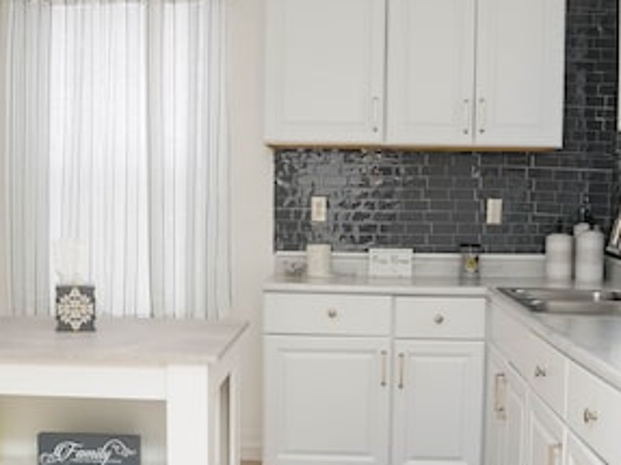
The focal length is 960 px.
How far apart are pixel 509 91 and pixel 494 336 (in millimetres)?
1072

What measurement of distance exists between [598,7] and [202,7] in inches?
71.2

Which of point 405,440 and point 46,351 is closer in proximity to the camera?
point 46,351

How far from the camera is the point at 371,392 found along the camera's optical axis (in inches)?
157

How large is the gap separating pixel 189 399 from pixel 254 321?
2265mm

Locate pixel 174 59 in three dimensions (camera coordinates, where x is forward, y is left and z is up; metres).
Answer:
(4.59, 0.65, 0.82)

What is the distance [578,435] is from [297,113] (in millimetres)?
2164

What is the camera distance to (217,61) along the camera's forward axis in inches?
179

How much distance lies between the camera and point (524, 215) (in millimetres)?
4542

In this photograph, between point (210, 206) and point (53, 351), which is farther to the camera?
point (210, 206)

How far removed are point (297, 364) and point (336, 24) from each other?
1.46 metres

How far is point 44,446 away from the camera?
8.29ft

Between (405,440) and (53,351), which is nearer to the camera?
(53,351)

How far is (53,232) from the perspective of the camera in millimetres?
4624

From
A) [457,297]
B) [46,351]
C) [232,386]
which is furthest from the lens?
[457,297]

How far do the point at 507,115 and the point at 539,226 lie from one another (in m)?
0.62

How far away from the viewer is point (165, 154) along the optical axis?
4.58 meters

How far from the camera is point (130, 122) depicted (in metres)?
4.60

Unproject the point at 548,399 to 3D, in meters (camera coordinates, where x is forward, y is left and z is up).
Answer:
(2.82, -0.69, -0.49)

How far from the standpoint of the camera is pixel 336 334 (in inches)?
158

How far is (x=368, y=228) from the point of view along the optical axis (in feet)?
15.0

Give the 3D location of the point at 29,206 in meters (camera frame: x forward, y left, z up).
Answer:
(4.62, 1.37, 0.13)

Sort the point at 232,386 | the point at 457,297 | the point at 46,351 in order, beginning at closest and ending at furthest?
the point at 46,351, the point at 232,386, the point at 457,297
